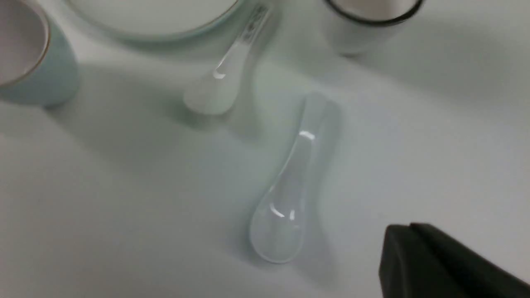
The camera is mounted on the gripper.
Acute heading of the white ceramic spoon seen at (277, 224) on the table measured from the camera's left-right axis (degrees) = 78
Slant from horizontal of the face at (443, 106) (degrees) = 0
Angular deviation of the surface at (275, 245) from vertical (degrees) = 89
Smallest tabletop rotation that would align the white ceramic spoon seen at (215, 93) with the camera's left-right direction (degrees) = 55
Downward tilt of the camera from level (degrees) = 73
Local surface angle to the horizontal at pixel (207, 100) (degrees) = 9
